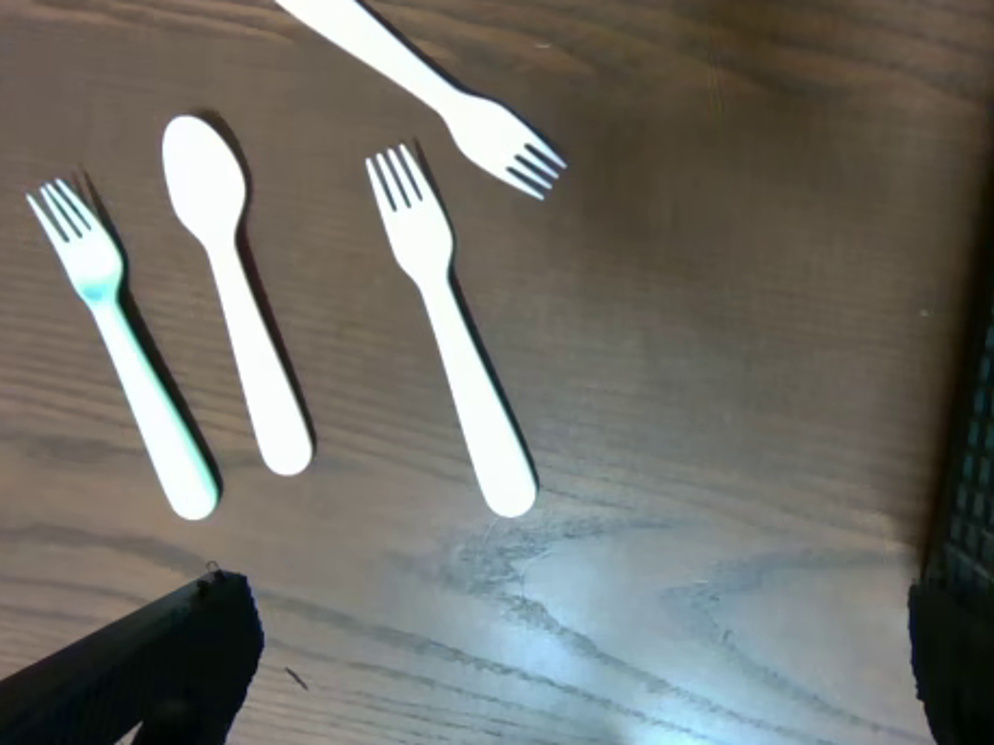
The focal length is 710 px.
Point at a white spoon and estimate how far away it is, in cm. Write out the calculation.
Pixel: (206, 180)
Edges: (189, 118), (280, 473)
Span in pixels = √((280 − 189)² + (473 − 118)²) = 366 px
Actual span ≈ 16.2 cm
Depth = focal length × actual span ÷ span in pixels = 710 × 16.2 ÷ 366 = 31.4 cm
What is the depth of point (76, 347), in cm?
31.9
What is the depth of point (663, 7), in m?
0.295
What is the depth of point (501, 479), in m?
0.300
